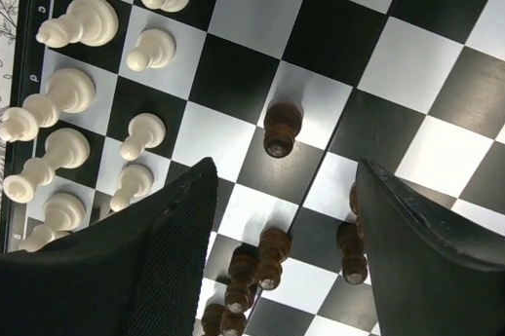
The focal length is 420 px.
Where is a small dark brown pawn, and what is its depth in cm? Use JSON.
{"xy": [284, 114], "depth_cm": 17.4}
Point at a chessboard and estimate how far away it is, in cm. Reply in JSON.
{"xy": [479, 56], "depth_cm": 16.4}
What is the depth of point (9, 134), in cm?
14.2
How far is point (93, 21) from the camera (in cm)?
16.0
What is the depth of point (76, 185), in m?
0.204
